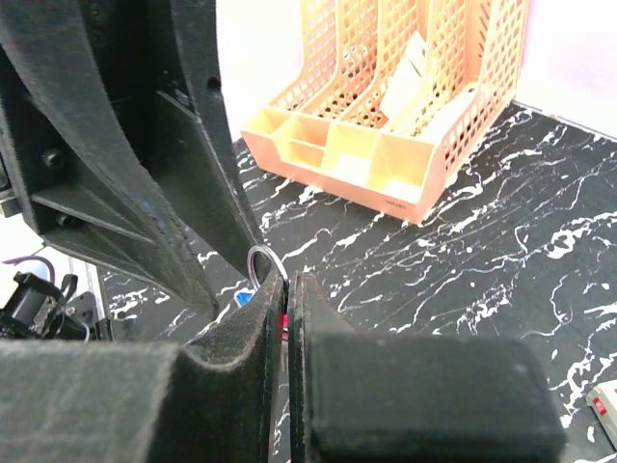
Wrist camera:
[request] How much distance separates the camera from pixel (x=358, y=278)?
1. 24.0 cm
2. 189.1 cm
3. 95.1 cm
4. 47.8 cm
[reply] 4.
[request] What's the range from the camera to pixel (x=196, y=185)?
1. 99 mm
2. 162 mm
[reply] 2.
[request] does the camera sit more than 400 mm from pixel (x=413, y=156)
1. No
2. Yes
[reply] 2.
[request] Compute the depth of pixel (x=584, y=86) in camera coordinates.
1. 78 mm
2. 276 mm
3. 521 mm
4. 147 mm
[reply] 3.
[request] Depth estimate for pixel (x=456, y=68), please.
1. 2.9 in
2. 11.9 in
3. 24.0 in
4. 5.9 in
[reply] 3.
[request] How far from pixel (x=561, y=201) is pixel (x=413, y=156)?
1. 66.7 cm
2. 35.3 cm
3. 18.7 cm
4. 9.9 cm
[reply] 3.
